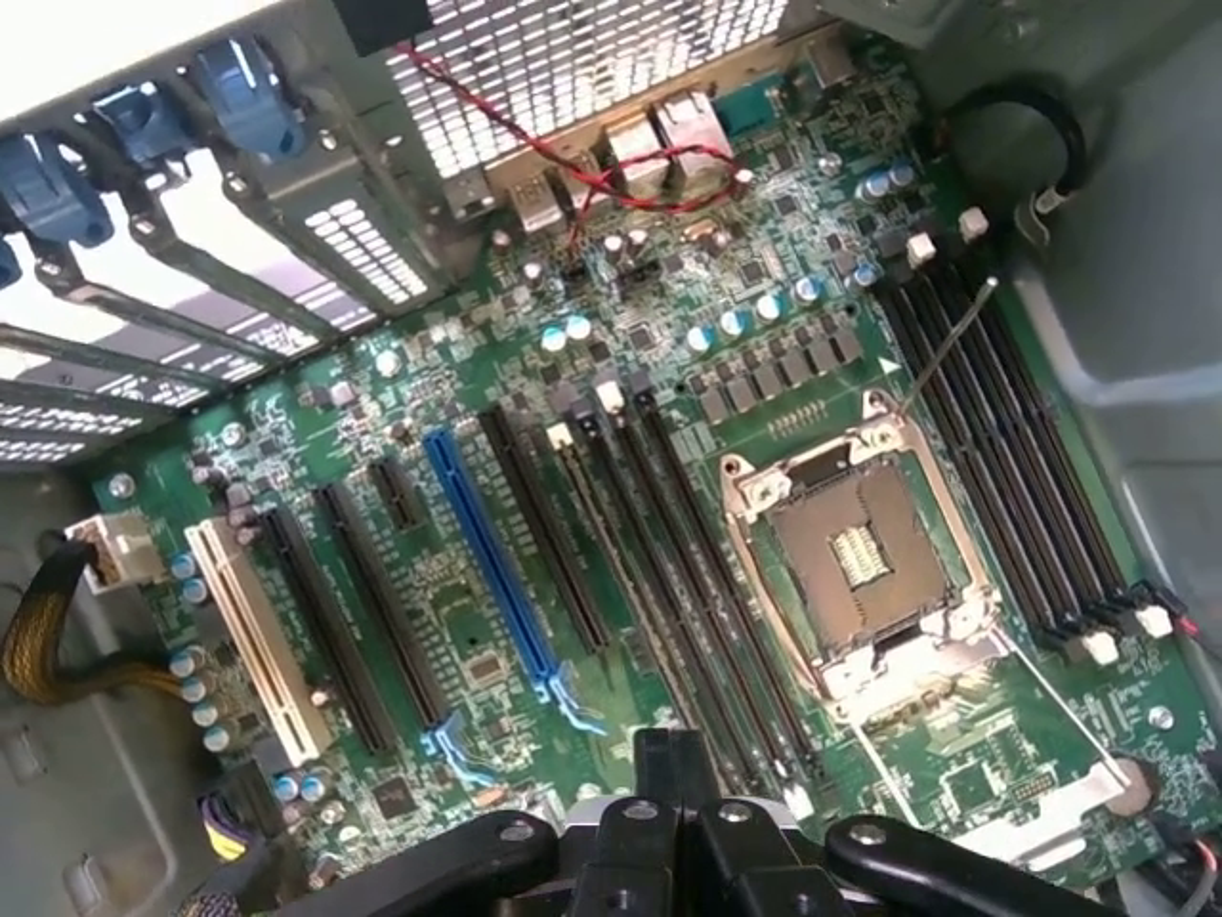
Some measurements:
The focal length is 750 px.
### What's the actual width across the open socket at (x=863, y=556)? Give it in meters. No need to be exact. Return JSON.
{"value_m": 0.08}

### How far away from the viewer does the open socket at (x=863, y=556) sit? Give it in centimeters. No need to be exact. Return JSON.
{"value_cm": 26}

